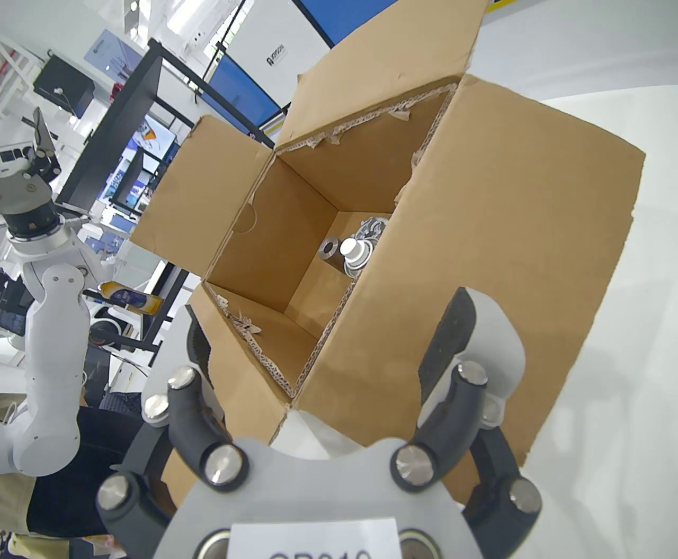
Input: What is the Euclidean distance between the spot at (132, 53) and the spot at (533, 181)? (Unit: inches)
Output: 171.4 in
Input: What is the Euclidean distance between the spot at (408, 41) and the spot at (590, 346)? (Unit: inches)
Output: 11.5 in
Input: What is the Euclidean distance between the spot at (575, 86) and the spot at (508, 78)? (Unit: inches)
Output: 14.3 in
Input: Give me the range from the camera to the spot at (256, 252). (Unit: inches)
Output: 17.4 in
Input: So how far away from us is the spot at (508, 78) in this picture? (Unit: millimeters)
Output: 1176 mm
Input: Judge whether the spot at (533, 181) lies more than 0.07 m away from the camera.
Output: Yes
